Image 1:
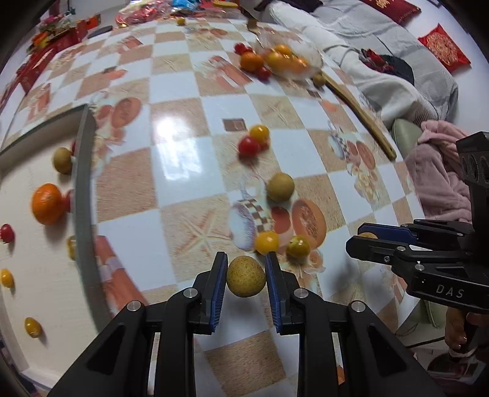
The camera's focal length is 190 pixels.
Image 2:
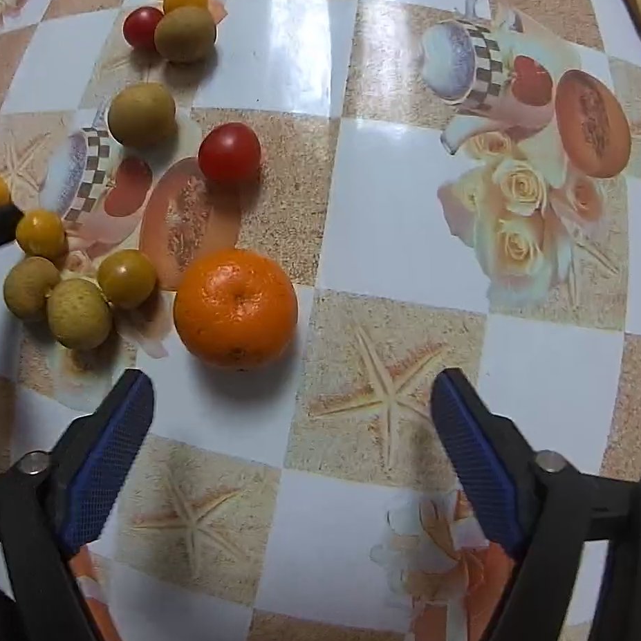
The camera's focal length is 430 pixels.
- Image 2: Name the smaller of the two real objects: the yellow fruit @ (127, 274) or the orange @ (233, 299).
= yellow fruit
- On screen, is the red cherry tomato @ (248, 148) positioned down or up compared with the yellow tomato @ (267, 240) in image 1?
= up
